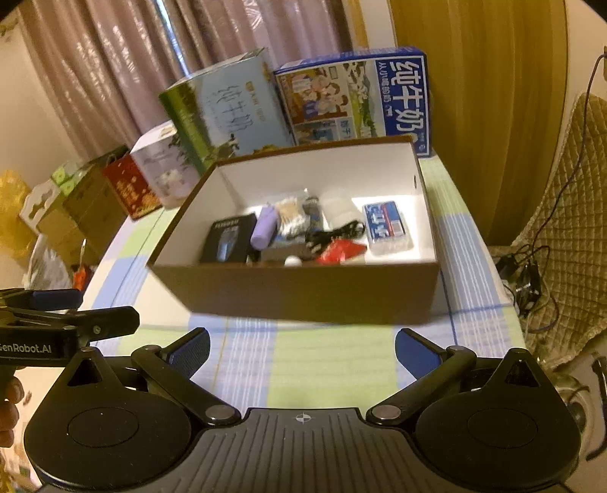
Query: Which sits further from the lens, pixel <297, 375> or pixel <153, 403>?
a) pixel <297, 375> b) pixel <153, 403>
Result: a) pixel <297, 375>
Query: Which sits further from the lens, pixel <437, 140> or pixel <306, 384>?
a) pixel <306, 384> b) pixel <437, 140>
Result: b) pixel <437, 140>
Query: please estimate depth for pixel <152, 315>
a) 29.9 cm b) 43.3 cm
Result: b) 43.3 cm
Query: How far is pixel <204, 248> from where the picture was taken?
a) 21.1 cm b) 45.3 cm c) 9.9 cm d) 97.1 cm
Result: b) 45.3 cm
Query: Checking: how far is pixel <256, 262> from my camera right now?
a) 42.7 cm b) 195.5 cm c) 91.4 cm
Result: a) 42.7 cm
